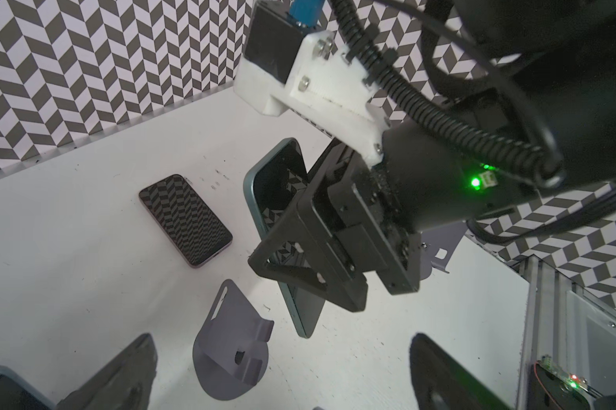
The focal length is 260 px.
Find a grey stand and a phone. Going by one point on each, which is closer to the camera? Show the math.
Grey stand: pixel (231, 353), depth: about 23.6 cm
Phone: pixel (187, 219), depth: about 38.8 cm
Comparison: 23.6 < 38.8
Answer: grey stand
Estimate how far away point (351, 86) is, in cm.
13.4
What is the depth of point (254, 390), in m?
0.289
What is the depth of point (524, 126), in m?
0.099
